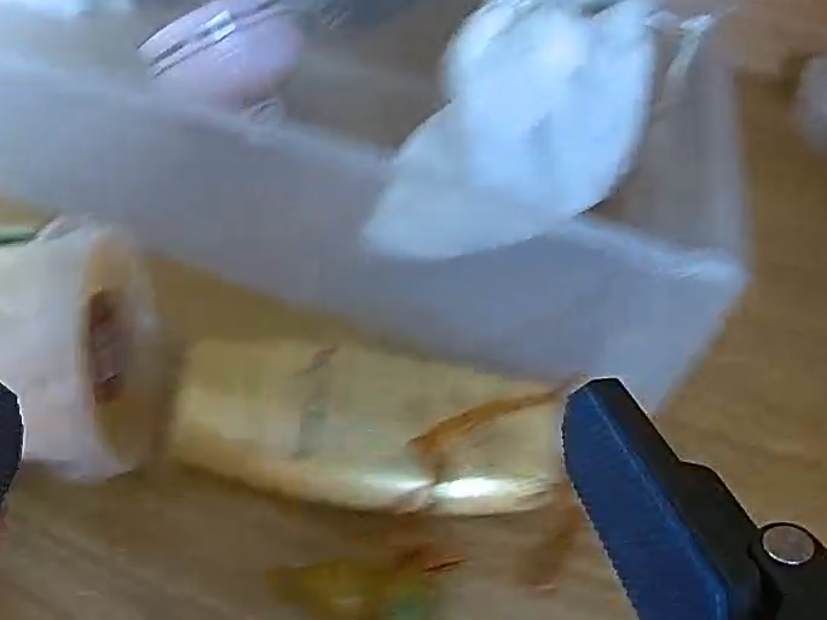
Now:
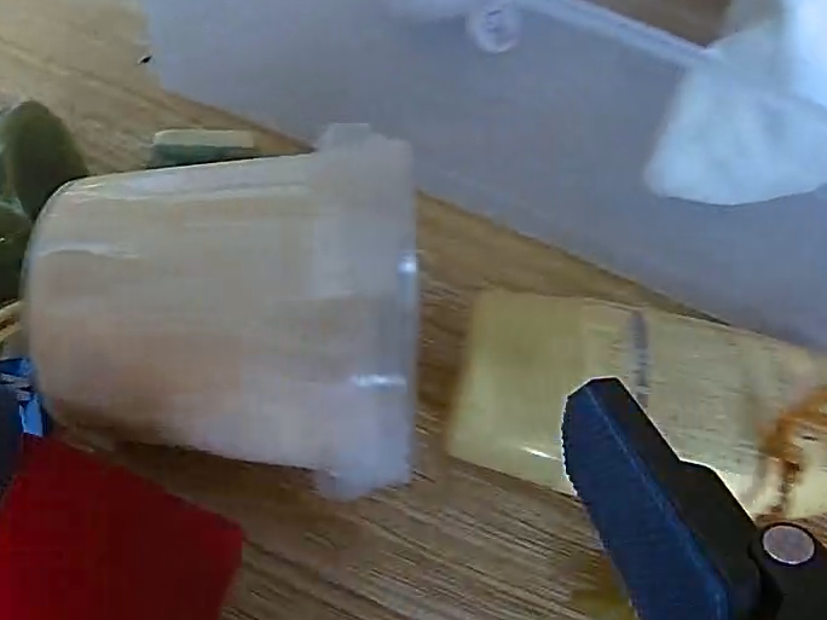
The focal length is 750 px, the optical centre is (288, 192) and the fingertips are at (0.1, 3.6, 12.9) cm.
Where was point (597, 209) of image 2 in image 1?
[329, 267]
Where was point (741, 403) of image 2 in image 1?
[410, 420]
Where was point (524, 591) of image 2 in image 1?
[244, 565]
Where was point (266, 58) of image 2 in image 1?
[68, 162]
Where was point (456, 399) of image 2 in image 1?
[174, 418]
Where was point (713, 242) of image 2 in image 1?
[431, 288]
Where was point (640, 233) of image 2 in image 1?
[368, 285]
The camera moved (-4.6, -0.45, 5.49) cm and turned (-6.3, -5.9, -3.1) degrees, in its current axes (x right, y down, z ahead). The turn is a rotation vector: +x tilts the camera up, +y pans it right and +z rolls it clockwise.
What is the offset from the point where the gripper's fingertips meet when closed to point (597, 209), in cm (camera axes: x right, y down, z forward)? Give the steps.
Match in image 1: (329, 267)
Lens distortion: too large to triangulate
Estimated depth ≈ 17.2 cm
Right of the camera ≈ 7.6 cm
Down from the camera ≈ 0.4 cm
Offset = (right, down, depth) - fingertips = (7.6, 0.4, 17.2) - (0.1, 3.6, 12.9) = (7.5, -3.2, 4.3) cm
Between the fingers? no
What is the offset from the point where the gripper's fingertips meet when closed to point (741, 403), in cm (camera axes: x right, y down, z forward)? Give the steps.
Match in image 1: (410, 420)
Lens distortion: too large to triangulate
Estimated depth ≈ 13.1 cm
Right of the camera ≈ 9.5 cm
Down from the camera ≈ 4.4 cm
Offset = (right, down, depth) - fingertips = (9.5, 4.4, 13.1) - (0.1, 3.6, 12.9) = (9.4, 0.8, 0.2) cm
Between the fingers? no
